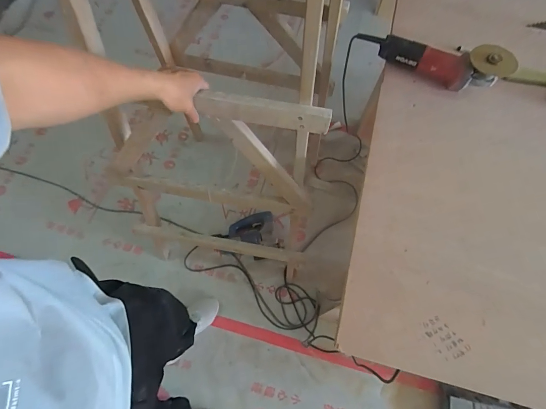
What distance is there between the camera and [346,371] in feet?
3.739

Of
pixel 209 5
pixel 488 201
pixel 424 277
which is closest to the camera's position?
pixel 424 277

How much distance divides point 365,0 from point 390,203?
6.224 feet

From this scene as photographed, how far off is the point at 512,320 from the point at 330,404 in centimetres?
79.9

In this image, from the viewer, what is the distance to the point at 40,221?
1.350m

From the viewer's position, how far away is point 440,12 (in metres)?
0.889

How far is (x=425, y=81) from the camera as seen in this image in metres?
0.756

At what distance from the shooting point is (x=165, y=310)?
0.684 m

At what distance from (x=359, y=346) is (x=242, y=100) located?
0.482 metres

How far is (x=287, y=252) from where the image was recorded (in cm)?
108.8

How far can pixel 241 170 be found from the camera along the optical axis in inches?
57.76

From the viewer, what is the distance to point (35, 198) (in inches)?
55.11

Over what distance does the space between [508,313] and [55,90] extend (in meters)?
0.745

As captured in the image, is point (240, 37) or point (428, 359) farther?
point (240, 37)

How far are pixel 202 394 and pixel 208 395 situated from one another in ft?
0.075

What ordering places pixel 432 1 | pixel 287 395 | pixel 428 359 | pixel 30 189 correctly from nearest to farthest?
pixel 428 359 → pixel 432 1 → pixel 287 395 → pixel 30 189

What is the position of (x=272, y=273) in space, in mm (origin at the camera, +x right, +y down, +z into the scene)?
(-2, 290, 1326)

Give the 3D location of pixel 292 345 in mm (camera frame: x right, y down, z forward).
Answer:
(74, 535, 1197)

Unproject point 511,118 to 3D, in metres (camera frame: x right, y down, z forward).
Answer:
(0.555, -0.200, 0.737)

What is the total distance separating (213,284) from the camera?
4.276 feet

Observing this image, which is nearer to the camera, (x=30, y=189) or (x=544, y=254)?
(x=544, y=254)

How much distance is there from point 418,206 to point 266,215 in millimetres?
802

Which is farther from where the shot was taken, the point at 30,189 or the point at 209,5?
the point at 30,189
